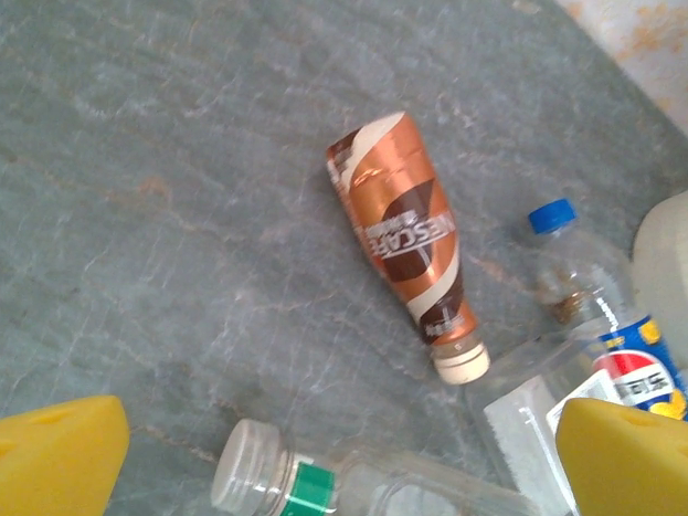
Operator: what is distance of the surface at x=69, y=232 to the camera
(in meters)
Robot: It's 0.226 m away.
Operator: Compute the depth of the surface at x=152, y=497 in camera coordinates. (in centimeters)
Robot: 21.0 cm or so.
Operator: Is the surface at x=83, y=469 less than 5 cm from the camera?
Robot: no
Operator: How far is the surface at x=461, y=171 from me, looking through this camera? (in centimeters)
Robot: It's about 33.9 cm away.
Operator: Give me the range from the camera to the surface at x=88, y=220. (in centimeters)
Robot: Somewhere near 23.1 cm.
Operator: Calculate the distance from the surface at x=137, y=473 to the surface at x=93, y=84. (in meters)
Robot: They're about 0.217 m apart.
